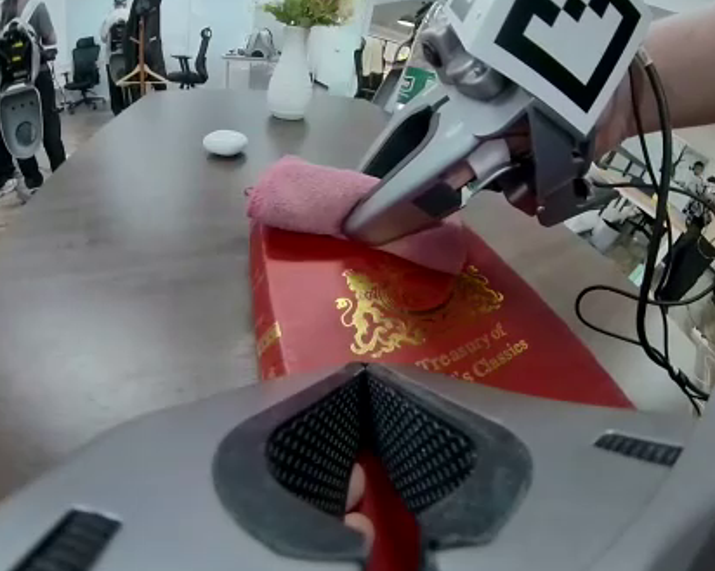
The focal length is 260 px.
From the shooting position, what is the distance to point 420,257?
0.169 metres

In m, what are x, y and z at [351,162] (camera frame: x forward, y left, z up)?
(0.390, 0.011, 0.198)

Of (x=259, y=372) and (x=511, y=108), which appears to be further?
(x=259, y=372)

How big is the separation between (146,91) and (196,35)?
2654 millimetres

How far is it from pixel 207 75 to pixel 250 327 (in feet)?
15.010

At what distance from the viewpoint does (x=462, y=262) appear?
0.553 feet

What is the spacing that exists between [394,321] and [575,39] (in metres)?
0.150

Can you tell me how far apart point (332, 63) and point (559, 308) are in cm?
520.0

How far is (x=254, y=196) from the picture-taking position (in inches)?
5.55

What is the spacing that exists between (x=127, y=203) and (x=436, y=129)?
309 mm

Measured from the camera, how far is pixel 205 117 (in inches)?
17.19

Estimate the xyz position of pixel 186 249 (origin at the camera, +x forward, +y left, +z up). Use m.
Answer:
(0.201, 0.146, 0.026)

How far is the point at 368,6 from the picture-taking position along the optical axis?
117.33 inches

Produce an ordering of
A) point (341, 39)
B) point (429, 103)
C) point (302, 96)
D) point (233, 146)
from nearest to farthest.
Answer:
1. point (429, 103)
2. point (233, 146)
3. point (302, 96)
4. point (341, 39)

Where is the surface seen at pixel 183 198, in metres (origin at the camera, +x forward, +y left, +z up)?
(0.245, 0.192, 0.087)

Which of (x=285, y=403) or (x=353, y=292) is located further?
(x=353, y=292)

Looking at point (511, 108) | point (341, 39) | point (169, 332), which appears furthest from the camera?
point (341, 39)

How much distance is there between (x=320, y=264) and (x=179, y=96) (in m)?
0.809

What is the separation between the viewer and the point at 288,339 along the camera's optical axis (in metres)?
0.120

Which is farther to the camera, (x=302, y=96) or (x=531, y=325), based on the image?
(x=302, y=96)

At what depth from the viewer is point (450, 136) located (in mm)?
106

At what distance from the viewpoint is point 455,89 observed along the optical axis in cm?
10.7

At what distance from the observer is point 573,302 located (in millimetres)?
249
